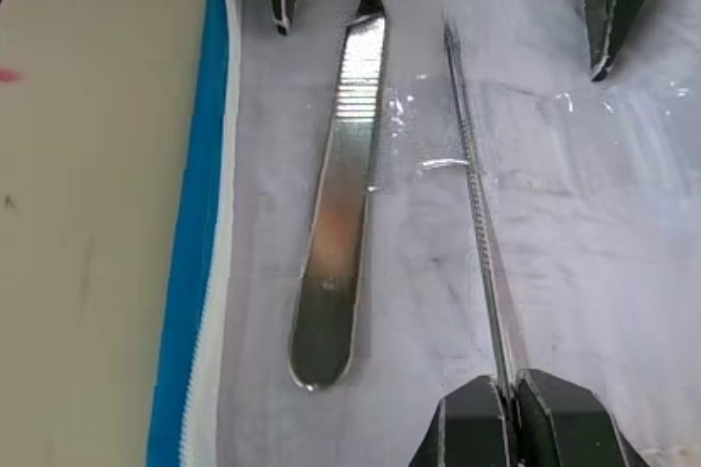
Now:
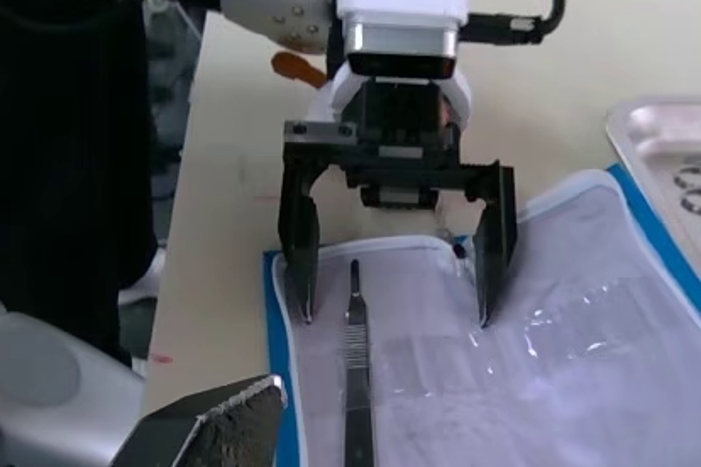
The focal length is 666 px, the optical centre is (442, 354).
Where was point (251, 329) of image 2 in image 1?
[175, 28]
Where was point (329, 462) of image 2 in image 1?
[271, 295]
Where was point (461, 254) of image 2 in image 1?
out of view
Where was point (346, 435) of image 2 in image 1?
[312, 247]
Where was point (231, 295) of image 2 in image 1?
out of view
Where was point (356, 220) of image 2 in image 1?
out of view
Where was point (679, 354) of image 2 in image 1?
out of view
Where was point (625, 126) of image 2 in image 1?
out of view
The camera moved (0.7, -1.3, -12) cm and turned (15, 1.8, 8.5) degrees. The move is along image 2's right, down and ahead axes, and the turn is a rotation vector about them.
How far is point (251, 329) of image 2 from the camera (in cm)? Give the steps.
Match in image 1: (175, 28)
Lens distortion: small
With the camera's turn undone = (175, 28) rotated by (-15, -1.8, -8.5) degrees = (142, 260)
Parallax in x = 142 − 251 = -109 px
Pixels from centre = 142 − 442 = -300 px
Depth = (focal length × move right − pixels from centre × move ahead) / parallax = (666 × 0.7 − (-300) × (-12)) / (-109) = (466.2 − 3600) / (-109) = -3133.8 / (-109) = 28.8 cm
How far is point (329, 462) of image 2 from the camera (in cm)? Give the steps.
Match in image 1: (271, 295)
Lens distortion: small
With the camera's turn undone = (271, 295) rotated by (-15, -1.8, -8.5) degrees = (252, 499)
Parallax in x = 252 − 329 = -77 px
Pixels from centre = 252 − 442 = -190 px
Depth = (focal length × move right − pixels from centre × move ahead) / parallax = (666 × 0.7 − (-190) × (-12)) / (-77) = (466.2 − 2280) / (-77) = -1813.8 / (-77) = 23.6 cm
